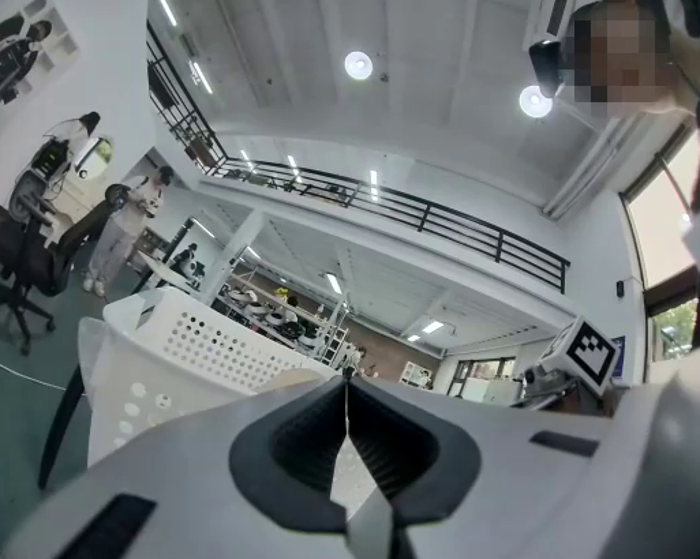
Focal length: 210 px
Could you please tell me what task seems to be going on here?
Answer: Someone seems to be using a gripper to handle something near a container, though the exact task isn't clear.
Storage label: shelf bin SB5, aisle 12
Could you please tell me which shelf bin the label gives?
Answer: SB5
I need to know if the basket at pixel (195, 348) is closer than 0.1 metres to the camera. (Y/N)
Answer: N.
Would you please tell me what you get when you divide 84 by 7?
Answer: Dividing 84 by 7 gives 12.
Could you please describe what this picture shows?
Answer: A wide-angle view from a gripper shows a bright, two-level indoor workspace with a white perforated basket, a black office chair, several people and a railed upper level.
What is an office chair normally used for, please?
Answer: Sitting at a desk
